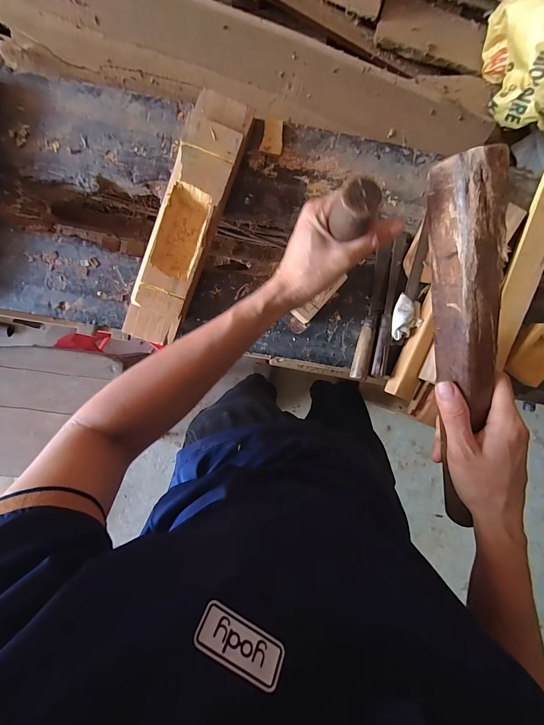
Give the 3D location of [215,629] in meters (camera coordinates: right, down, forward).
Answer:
(-0.023, 0.109, 0.130)

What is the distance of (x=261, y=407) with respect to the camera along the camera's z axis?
454 millimetres

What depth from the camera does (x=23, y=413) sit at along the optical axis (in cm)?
72.7

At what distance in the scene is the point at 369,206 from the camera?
244mm

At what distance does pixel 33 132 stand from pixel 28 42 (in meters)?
0.469

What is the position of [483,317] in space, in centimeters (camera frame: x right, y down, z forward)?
(17.5, -3.7, 26.3)

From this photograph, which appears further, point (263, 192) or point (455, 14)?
point (455, 14)

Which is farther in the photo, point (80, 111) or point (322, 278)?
point (80, 111)

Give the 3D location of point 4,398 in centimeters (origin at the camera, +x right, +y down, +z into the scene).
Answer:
(-58.6, 7.9, 69.9)

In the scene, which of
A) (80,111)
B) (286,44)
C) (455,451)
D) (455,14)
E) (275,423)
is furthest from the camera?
(455,14)

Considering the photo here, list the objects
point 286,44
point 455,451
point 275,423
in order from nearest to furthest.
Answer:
point 455,451
point 275,423
point 286,44

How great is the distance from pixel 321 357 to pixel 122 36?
90.1 cm

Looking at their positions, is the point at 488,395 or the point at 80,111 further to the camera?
the point at 80,111

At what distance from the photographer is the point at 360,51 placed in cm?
93.1

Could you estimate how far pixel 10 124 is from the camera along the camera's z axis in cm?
52.9

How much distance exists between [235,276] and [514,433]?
0.451 metres

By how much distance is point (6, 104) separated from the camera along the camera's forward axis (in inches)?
20.51

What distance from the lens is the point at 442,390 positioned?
284 millimetres

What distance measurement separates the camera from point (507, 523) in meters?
0.263

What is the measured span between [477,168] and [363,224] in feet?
0.285

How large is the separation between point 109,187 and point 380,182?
0.474 meters

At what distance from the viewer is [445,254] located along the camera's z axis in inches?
10.51

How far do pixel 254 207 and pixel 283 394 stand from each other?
2.587 ft
